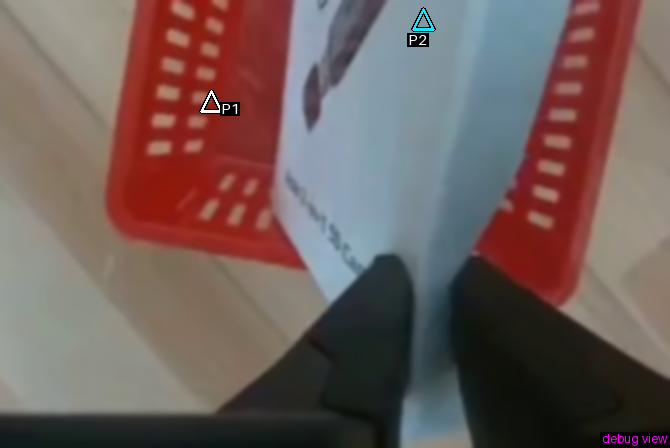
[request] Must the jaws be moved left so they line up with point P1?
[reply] Yes
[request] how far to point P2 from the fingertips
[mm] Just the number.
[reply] 41
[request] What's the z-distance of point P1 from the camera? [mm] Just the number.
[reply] 189
